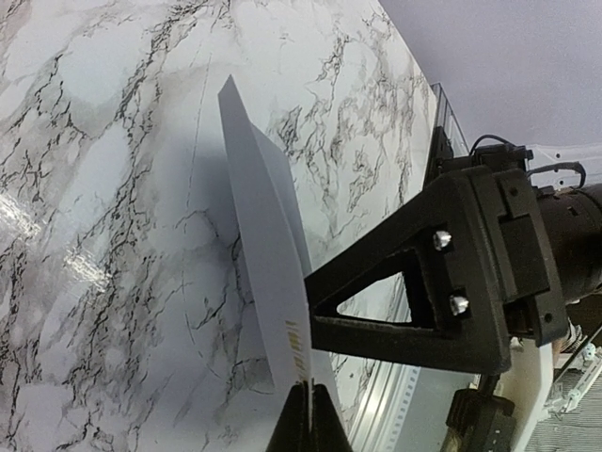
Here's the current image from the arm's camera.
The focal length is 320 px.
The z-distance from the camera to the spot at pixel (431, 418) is 43.2 cm.
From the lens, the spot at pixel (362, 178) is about 30.2 cm away.
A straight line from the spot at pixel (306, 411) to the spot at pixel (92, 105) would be 17.1 cm long.
